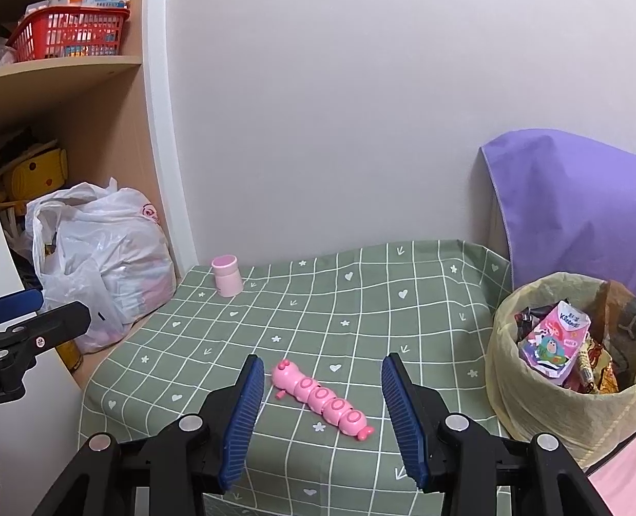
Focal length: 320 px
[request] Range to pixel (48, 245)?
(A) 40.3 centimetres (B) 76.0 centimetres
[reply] A
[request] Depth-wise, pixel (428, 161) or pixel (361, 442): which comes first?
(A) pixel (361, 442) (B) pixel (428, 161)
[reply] A
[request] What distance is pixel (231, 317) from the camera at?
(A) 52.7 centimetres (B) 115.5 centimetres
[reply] A
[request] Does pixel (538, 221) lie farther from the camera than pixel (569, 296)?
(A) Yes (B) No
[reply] A
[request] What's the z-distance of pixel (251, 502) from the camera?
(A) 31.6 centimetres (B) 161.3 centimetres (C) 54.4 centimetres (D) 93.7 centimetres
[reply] A
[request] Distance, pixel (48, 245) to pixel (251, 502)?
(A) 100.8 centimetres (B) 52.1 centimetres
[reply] B
